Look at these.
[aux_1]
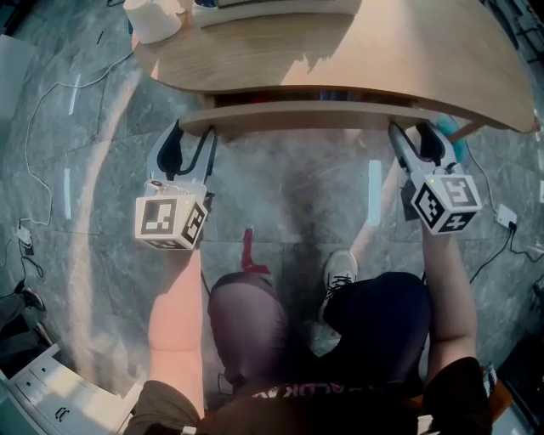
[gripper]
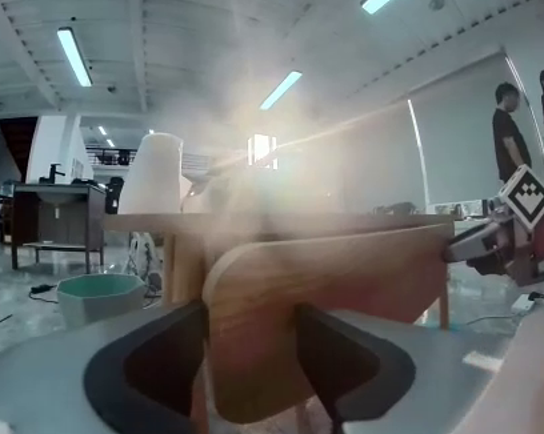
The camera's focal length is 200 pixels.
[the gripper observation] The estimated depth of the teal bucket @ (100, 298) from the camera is 0.3m.
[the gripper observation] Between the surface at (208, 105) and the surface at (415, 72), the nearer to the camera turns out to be the surface at (415, 72).
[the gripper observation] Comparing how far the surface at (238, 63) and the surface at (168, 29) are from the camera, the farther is the surface at (238, 63).
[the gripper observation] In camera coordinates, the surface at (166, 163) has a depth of 0.2m.
